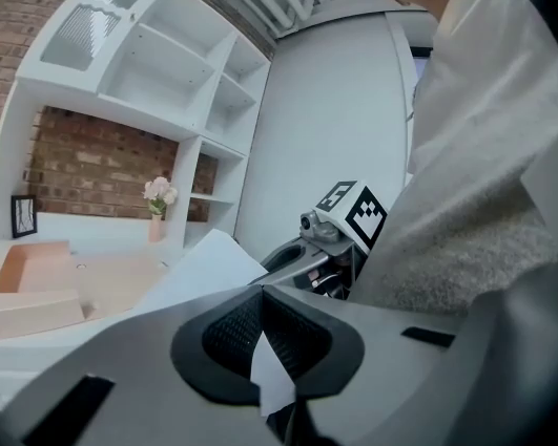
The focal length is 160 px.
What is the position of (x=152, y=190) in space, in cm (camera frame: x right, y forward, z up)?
(-49.5, 50.3, 12.1)

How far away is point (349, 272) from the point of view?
0.174m

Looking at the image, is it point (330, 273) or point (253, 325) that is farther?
point (330, 273)

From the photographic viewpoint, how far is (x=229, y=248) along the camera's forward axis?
0.593 feet

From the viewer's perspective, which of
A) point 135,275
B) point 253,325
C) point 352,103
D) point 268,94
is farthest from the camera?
point 268,94

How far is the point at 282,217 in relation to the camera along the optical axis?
1079 millimetres

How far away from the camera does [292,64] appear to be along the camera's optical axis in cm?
97.1

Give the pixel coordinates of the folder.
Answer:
(43, 280)

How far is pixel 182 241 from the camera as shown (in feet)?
1.974

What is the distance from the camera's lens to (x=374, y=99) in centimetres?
72.9

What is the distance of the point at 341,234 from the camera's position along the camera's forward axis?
0.173 metres

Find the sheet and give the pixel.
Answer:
(272, 381)

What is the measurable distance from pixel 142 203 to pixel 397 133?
142.0 centimetres

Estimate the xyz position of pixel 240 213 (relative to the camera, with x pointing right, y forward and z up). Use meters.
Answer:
(-0.316, 1.260, 0.075)

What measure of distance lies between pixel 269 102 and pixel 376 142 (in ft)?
2.936

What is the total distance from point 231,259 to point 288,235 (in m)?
0.890

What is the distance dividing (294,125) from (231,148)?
0.575 meters

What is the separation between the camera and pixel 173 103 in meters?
0.557

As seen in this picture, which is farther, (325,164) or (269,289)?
(325,164)
